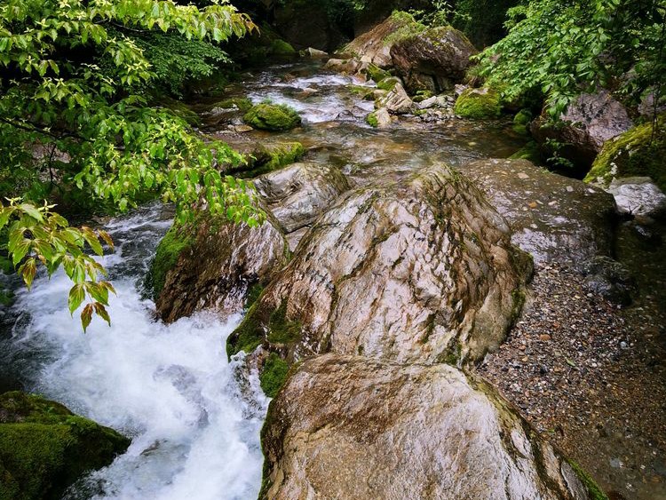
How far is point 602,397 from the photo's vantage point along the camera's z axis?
13.6ft

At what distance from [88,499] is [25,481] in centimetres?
70

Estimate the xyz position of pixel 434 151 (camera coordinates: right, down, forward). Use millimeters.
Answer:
(3157, -3061, 12641)

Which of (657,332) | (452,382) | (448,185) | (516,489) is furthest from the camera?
(448,185)

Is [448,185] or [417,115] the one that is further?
[417,115]

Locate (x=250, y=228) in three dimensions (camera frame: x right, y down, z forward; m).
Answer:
(-1.30, -0.34, 6.43)

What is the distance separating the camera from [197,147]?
3.33m

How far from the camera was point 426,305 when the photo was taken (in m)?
4.63

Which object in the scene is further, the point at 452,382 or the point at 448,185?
the point at 448,185

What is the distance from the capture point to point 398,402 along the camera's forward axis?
303cm

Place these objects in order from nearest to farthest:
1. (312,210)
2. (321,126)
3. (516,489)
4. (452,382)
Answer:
1. (516,489)
2. (452,382)
3. (312,210)
4. (321,126)

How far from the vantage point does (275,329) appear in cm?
491

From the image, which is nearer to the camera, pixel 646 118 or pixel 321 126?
pixel 646 118

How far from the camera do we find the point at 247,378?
4.95m

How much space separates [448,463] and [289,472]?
1118mm

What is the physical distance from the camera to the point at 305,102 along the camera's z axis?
18156mm

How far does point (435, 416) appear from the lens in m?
2.88

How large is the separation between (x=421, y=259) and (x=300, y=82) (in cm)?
1983

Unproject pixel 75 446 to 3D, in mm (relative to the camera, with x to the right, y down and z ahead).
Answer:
(-2479, 1893, 3926)

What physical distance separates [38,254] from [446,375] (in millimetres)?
2684

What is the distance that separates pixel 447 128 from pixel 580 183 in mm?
8542

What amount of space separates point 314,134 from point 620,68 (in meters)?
11.4

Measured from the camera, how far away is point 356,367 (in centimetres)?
353
